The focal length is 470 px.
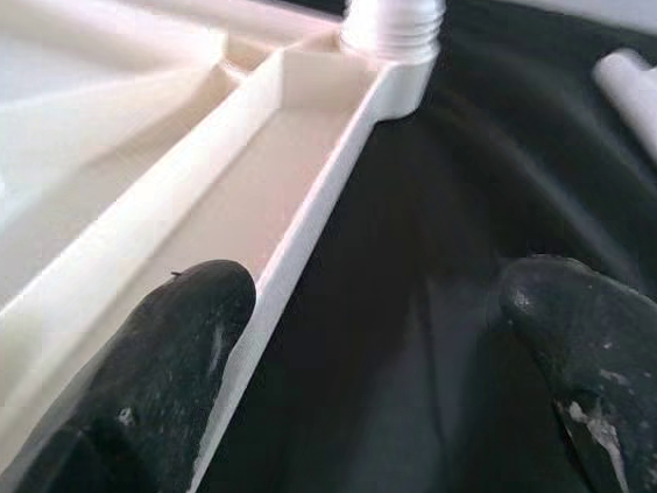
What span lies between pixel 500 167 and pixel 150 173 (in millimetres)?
160

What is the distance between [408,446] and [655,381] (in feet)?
0.25

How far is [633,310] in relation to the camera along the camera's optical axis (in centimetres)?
6.8

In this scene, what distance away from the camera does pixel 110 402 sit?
0.06 m

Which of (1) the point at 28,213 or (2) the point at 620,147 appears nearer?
(1) the point at 28,213

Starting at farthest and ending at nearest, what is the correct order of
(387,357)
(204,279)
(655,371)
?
(387,357) → (204,279) → (655,371)

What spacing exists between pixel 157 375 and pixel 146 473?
1.2 cm

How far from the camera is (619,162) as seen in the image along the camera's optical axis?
0.24 meters

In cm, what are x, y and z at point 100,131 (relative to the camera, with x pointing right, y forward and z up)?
(-8.3, 17.3, 4.2)

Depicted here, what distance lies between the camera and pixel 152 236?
0.15 m

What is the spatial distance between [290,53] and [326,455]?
0.18 metres

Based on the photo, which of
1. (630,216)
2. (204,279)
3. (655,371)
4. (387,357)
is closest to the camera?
(655,371)

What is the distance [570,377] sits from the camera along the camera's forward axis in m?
0.07

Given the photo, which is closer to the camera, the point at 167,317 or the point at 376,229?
the point at 167,317

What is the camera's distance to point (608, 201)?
0.21m

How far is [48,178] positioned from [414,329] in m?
0.14

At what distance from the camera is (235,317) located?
0.283 feet

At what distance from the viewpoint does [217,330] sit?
79mm

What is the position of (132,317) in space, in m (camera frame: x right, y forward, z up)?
(-0.031, 0.075, -0.011)

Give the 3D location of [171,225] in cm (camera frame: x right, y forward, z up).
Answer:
(-5.1, 15.7, 0.7)

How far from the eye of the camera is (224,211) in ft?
0.57

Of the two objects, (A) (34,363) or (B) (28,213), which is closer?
(A) (34,363)

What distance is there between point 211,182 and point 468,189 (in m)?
0.11
